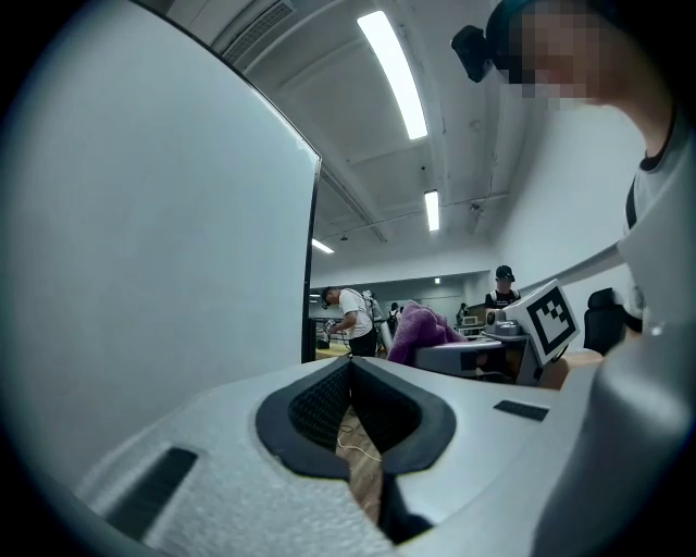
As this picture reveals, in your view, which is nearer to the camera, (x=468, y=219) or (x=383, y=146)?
(x=383, y=146)

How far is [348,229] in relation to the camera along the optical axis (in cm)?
411.9

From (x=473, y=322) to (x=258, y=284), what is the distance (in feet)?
18.952

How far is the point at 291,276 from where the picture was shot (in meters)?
0.346

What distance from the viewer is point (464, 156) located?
5.600 feet

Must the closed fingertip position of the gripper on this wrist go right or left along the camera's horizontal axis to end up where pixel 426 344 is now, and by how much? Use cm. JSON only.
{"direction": "right", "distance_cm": 8.0}

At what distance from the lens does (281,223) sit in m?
0.334

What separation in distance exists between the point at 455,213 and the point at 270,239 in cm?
392.1

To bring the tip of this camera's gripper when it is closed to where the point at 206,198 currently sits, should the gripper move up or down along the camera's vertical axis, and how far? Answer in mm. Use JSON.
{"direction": "up", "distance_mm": 177}

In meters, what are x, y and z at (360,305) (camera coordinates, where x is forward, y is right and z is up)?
(1.819, 0.144, -0.311)

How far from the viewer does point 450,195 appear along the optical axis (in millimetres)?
2537

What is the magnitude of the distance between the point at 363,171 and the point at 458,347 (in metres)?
2.798

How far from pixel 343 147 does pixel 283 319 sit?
246.0 cm

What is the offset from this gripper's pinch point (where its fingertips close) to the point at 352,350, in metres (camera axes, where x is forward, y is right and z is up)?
(1.652, 0.051, -0.778)

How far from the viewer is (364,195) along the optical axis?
9.261ft

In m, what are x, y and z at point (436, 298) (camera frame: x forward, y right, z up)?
(4.191, 2.458, -0.586)

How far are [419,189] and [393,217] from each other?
944 mm

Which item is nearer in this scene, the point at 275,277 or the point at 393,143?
the point at 275,277

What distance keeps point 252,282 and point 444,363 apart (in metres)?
0.304

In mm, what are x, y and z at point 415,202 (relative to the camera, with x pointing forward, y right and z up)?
(2980, 1366, 1497)

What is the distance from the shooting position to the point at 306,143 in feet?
1.392

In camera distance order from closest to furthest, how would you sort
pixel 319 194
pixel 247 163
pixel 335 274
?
1. pixel 247 163
2. pixel 319 194
3. pixel 335 274

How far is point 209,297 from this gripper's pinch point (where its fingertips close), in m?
0.228

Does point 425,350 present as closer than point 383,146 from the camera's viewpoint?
Yes

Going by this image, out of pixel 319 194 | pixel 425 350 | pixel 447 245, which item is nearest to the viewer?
pixel 425 350

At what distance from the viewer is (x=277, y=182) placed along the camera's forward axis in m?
0.330

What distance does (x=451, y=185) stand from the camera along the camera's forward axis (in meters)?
2.308
